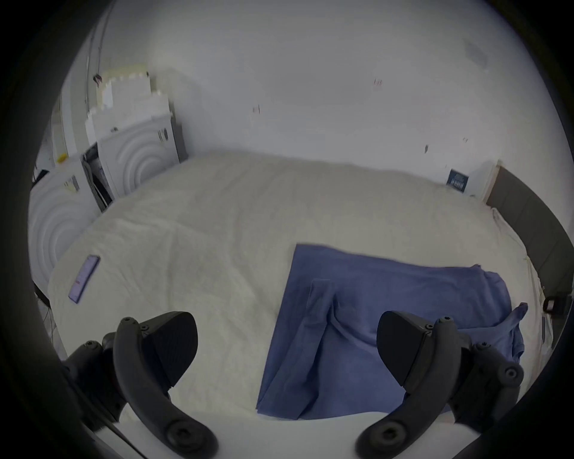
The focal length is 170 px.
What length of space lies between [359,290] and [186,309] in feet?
0.996

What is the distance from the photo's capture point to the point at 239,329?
223mm

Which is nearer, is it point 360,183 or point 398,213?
point 398,213

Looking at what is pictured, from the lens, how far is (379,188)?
1.947 feet

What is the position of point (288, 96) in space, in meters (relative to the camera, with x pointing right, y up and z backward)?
(0.008, 0.715, -0.724)

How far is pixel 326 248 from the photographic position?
0.347 metres

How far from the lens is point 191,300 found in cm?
25.1

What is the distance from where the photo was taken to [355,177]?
668 millimetres

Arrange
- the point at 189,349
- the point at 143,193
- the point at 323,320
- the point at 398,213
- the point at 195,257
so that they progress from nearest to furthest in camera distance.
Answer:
1. the point at 189,349
2. the point at 323,320
3. the point at 195,257
4. the point at 398,213
5. the point at 143,193

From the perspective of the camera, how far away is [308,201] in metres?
0.493

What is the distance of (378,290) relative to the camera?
0.882 feet

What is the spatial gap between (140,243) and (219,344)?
35.4 cm

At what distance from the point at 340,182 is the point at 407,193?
0.967ft

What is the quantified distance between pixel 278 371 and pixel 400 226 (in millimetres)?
455

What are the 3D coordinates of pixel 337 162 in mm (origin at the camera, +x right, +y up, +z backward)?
(282, 384, -889)

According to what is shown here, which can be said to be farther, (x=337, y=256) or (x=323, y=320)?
(x=337, y=256)

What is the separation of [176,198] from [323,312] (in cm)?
56.9

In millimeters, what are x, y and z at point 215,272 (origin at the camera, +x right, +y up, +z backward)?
(-137, -80, -300)

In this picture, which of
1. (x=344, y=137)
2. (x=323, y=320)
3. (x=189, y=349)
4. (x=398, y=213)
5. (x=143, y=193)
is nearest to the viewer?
(x=189, y=349)

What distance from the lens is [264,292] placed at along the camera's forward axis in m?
0.274

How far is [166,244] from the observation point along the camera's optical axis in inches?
13.62

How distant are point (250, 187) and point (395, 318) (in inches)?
22.13

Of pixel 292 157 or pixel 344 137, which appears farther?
pixel 292 157
